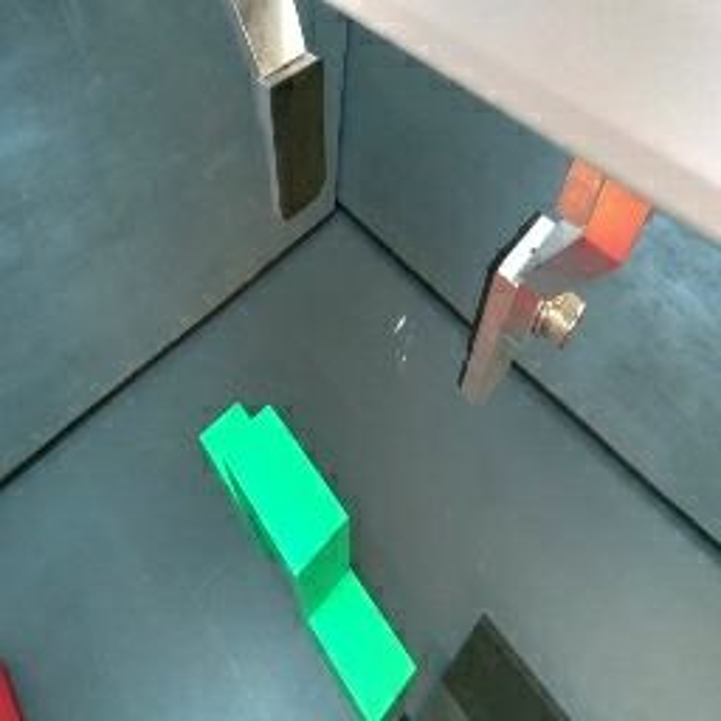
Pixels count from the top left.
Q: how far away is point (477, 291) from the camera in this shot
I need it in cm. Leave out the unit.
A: 36.2
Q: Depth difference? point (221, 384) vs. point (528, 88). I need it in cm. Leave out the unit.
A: 28.3
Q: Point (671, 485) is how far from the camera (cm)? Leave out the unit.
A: 29.5
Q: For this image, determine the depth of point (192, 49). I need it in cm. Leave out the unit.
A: 35.7
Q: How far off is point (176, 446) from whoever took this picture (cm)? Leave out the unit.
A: 32.5
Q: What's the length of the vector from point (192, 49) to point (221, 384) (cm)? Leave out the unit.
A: 20.7
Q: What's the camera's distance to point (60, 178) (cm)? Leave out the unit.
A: 31.5
